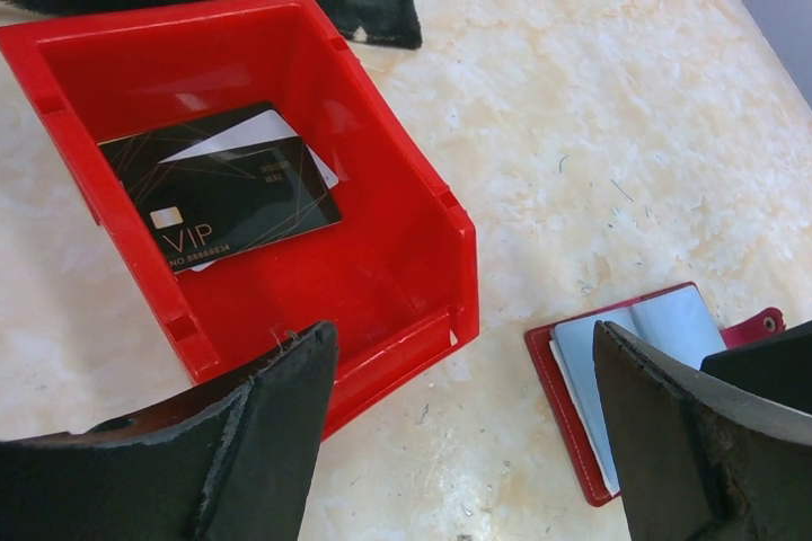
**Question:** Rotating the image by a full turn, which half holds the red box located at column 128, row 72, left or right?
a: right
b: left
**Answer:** b: left

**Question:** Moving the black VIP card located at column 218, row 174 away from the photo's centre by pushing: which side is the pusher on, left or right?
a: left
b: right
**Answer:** b: right

